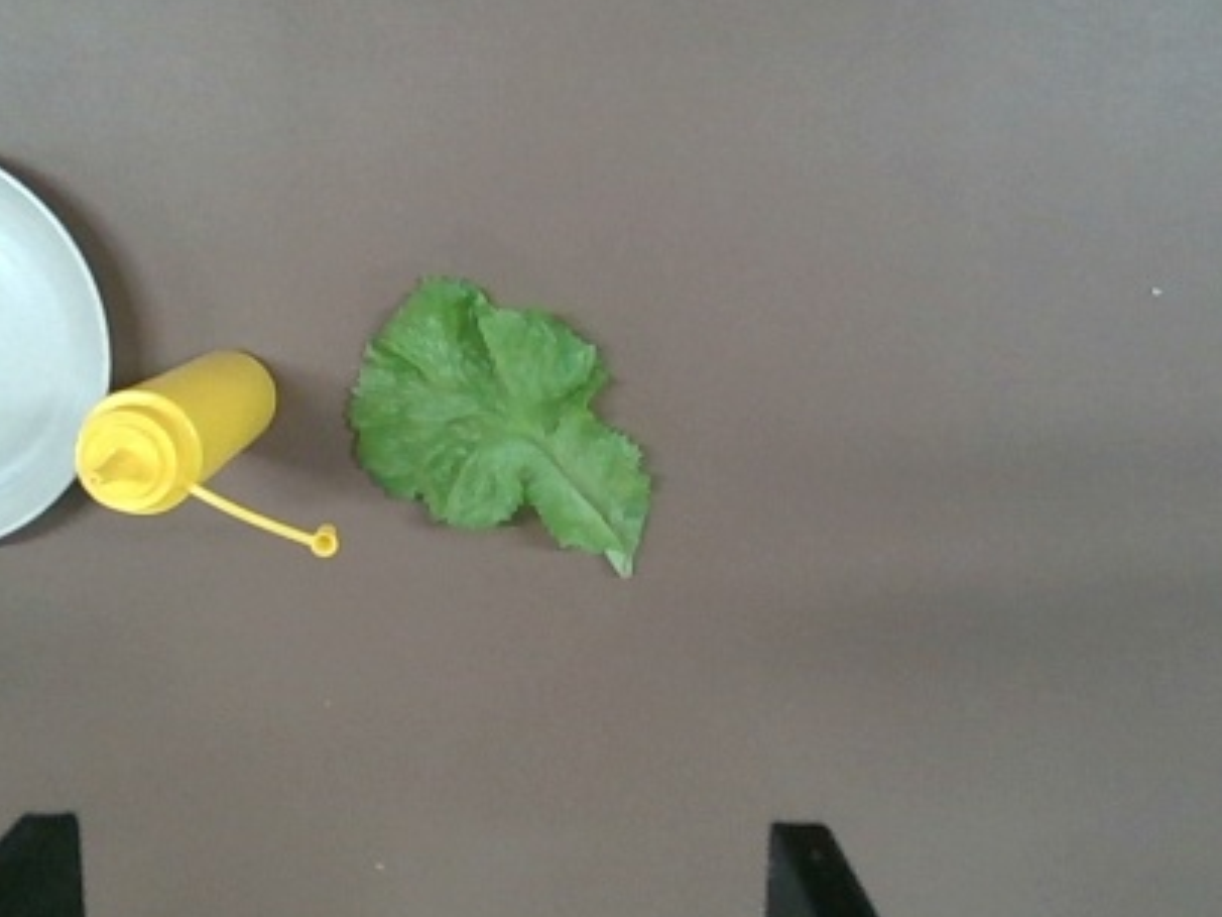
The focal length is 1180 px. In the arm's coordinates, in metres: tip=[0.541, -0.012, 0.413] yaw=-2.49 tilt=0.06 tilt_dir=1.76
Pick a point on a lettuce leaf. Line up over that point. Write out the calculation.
Lettuce leaf: at (476, 425)
Spot straight below the gripper: (503, 406)
Offset right in the picture ≈ -0.013 m
Offset up in the picture ≈ -0.009 m
Picture right, in the arm's axes = (cos(yaw), sin(yaw)) = (cos(-2.49), sin(-2.49)) = (-0.795, -0.606)
Picture up, in the arm's axes = (-sin(yaw), cos(yaw)) = (0.606, -0.795)
Move = offset right * picture right + offset up * picture up = -0.013 * (-0.795, -0.606) + (-0.009) * (0.606, -0.795) = (0.005, 0.015) m
Target = tip + move = (0.541, -0.012) + (0.005, 0.015) = (0.546, 0.003) m
Length of the move = sqrt(0.005^2 + 0.015^2) = 0.016 m
Lined up to begin with (within 0.02 m)? 0.016 < 0.02, so yes
